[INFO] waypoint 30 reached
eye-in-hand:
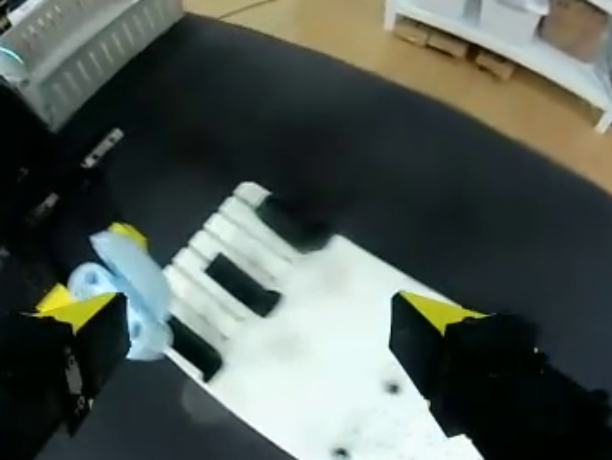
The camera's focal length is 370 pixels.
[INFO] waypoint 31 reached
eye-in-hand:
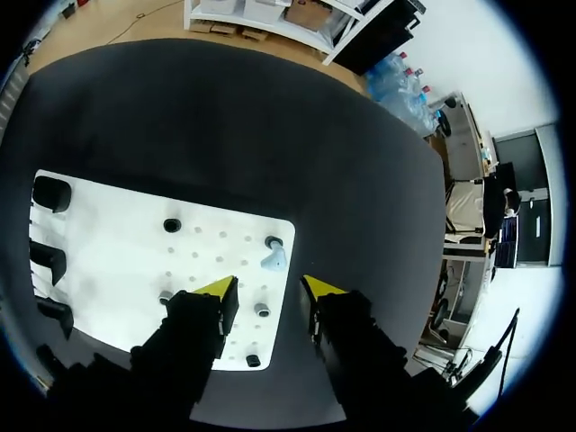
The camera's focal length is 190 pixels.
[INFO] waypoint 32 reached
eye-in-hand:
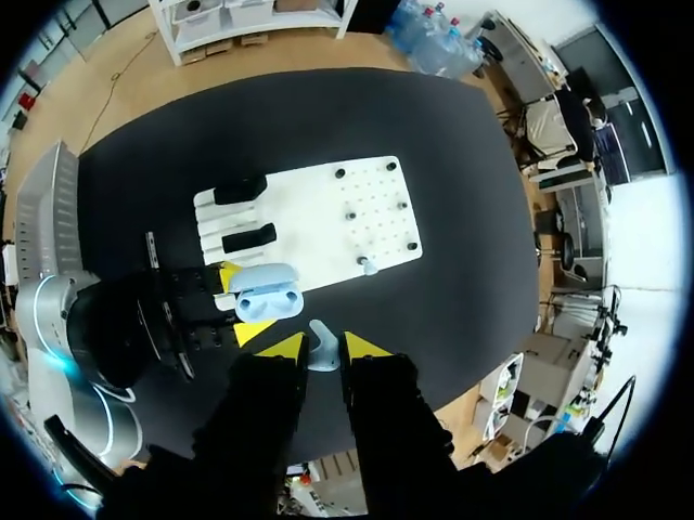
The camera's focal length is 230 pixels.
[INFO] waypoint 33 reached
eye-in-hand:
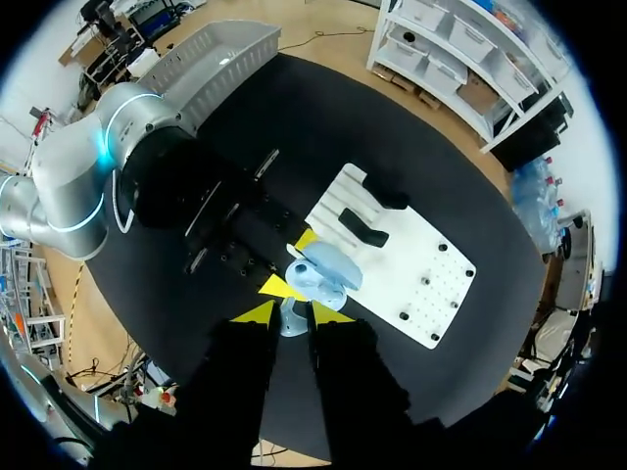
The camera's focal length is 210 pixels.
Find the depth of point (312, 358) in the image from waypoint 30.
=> 25.7 centimeters
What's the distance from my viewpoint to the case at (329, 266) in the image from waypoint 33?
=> 13.9 centimeters
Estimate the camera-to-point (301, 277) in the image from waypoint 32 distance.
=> 28.8 centimeters
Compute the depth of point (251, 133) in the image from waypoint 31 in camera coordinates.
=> 16.2 centimeters
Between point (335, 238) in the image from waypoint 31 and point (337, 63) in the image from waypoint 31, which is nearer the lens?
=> point (335, 238) in the image from waypoint 31
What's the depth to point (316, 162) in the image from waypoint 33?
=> 30.0 centimeters
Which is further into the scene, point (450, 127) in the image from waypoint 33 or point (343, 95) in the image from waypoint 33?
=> point (450, 127) in the image from waypoint 33
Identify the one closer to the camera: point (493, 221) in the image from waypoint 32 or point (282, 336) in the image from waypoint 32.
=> point (282, 336) in the image from waypoint 32
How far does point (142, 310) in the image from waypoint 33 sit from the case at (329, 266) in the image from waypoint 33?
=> 35.1 centimeters
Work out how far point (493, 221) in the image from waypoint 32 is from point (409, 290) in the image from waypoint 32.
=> 24.4 centimeters
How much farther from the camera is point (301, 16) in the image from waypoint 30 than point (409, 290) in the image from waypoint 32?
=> 127.7 centimeters
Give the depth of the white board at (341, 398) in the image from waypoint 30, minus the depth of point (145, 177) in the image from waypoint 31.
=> 11.5 centimeters
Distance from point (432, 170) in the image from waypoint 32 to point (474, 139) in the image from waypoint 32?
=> 16.9 centimeters
